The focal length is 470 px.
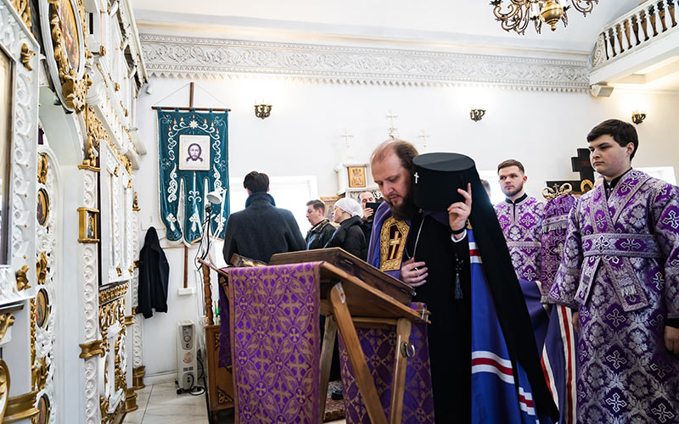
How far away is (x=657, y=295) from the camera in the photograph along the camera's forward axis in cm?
226

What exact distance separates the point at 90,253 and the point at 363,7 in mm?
5863

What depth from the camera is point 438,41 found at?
7832mm

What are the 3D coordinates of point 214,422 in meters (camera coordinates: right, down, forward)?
(-1.01, 1.70, 3.76)

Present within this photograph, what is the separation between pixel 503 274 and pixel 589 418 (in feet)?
4.25

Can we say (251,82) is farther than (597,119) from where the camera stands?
No

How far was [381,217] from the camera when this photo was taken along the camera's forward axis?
2.15m

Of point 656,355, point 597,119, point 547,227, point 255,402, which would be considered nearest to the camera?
point 255,402

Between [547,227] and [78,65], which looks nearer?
[78,65]

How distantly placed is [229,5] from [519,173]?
4918 mm

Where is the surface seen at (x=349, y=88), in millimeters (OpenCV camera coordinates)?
(156, -1968, 7461)

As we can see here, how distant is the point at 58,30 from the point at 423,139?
6125 mm

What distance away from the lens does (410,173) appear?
6.49 ft

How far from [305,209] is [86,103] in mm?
4532

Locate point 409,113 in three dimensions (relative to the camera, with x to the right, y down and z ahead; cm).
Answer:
(114, -161, 764)

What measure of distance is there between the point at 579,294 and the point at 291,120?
5.34m

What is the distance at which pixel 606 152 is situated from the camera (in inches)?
97.3

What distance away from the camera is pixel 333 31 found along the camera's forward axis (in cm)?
735

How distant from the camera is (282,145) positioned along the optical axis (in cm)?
702

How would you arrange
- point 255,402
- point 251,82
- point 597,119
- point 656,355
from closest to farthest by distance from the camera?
point 255,402, point 656,355, point 251,82, point 597,119

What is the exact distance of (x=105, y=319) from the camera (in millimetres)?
3357

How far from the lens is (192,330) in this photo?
5555 mm

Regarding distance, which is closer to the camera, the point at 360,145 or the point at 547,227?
the point at 547,227
